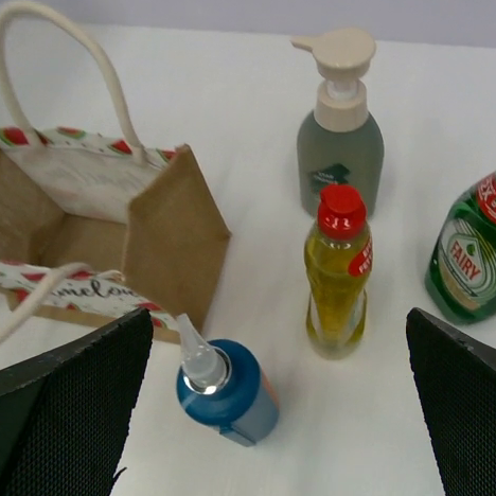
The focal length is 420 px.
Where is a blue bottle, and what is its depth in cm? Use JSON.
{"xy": [225, 391], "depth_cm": 24.9}
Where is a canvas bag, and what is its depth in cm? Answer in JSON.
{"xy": [48, 200], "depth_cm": 45.9}
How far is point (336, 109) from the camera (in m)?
0.340
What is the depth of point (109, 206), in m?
0.471
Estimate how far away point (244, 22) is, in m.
0.654
